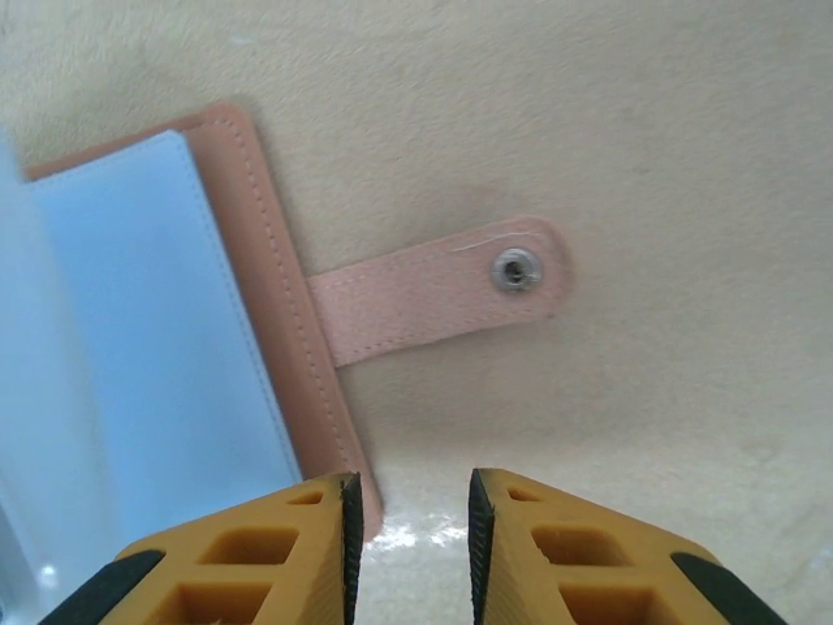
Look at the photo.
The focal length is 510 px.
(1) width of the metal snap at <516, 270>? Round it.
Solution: 1 cm
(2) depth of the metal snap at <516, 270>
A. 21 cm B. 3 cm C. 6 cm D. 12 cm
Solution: D.
